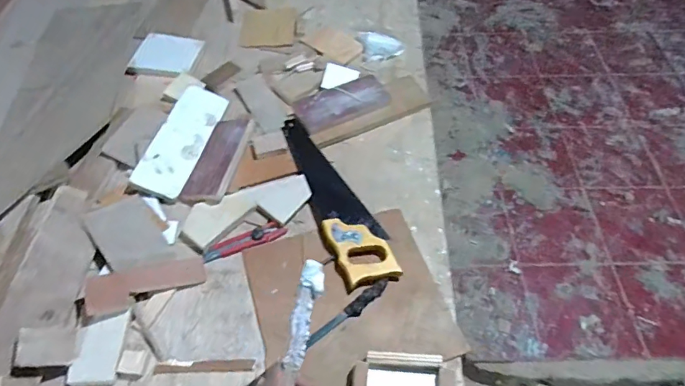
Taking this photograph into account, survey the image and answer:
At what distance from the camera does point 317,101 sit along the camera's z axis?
1.015 meters

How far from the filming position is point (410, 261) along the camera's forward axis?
0.826m

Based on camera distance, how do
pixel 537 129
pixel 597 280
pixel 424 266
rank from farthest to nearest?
pixel 537 129
pixel 597 280
pixel 424 266

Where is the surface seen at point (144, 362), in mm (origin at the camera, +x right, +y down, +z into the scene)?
(-309, 265, 712)

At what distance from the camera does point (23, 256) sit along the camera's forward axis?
76.0cm

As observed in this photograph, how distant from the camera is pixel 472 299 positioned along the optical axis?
1382 millimetres

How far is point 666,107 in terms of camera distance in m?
1.805

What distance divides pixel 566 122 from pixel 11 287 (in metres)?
1.774

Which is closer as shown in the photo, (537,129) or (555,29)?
(537,129)

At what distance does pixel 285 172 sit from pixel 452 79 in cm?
124.4

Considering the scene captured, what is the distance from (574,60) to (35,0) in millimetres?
1978

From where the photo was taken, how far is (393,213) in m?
0.881

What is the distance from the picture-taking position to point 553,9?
216.7 centimetres

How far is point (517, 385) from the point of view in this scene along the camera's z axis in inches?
52.08

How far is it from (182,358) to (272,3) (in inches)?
36.24

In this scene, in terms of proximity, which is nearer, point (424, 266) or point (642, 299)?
point (424, 266)

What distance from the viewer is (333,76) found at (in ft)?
3.480

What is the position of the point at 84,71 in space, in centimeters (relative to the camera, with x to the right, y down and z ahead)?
(-57.7, -27.2, 102.5)

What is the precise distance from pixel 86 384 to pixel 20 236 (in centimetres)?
30.3

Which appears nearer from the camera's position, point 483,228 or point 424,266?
point 424,266

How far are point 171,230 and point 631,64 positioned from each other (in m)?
1.992

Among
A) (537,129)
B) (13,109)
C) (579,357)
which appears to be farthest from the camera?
(537,129)

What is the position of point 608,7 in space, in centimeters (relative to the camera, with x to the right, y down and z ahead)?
(125.2, -87.4, 213.8)
